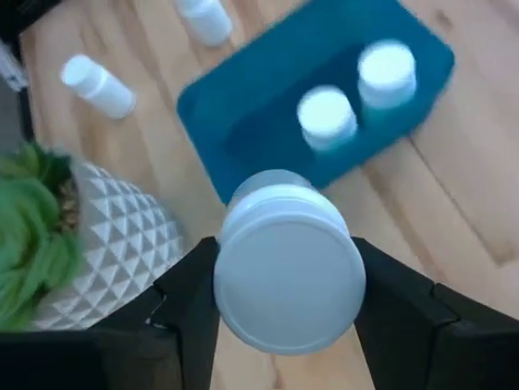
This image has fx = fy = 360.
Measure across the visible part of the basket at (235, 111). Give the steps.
Real size ~ 18.3 cm
Edges: (207, 171), (420, 23)
Apparent size = sqrt((420 - 207)**2 + (171 - 23)**2) = 259 px
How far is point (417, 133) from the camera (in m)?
0.292
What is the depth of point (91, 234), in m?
0.222
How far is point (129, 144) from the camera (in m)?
0.397
